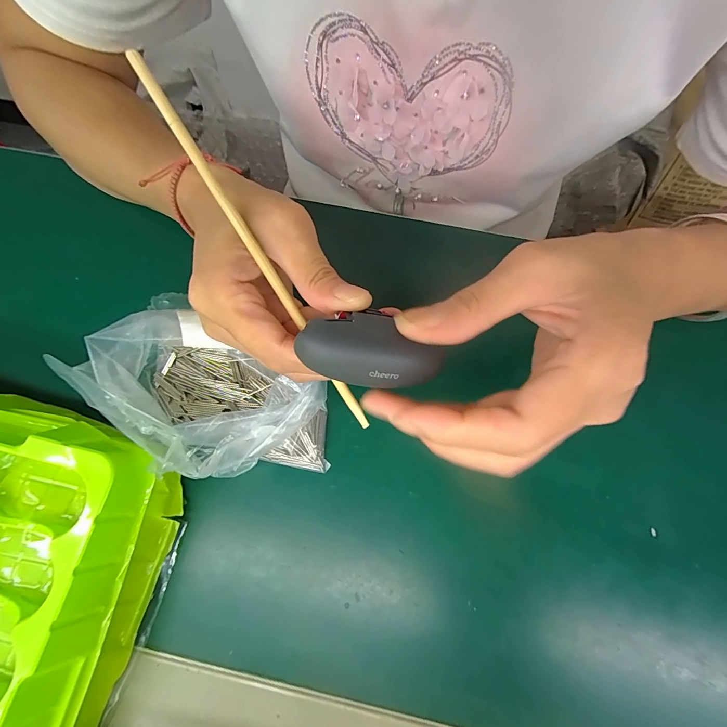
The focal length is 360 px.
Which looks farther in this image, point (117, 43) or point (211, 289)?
point (117, 43)

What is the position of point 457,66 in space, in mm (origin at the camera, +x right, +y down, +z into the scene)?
(53, -165, 203)

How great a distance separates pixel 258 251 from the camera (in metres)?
0.168

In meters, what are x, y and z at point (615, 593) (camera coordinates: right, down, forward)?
(0.139, 0.127, 0.200)

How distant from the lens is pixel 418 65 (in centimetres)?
20.2

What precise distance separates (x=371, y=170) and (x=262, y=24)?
0.109m

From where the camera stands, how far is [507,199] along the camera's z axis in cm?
28.9

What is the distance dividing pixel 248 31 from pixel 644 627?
40.1 centimetres

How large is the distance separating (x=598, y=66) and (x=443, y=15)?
8.6 cm

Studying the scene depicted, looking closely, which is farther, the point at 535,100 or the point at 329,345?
the point at 535,100

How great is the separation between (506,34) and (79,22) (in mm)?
251

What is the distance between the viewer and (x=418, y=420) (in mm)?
138

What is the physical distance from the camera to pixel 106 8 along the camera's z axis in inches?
8.64

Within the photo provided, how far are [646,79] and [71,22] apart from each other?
33.3 cm

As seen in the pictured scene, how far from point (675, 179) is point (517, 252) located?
0.847 m

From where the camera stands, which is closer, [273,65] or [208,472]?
[208,472]

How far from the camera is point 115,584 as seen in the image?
170 mm

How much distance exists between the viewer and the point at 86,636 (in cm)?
15.9

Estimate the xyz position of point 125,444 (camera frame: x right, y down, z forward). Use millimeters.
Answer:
(-124, 42, 190)

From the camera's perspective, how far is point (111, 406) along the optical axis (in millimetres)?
179

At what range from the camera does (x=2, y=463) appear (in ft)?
0.612

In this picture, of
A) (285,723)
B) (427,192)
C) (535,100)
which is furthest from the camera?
(427,192)

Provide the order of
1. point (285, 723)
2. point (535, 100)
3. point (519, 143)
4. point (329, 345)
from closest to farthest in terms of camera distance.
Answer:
point (329, 345)
point (285, 723)
point (535, 100)
point (519, 143)
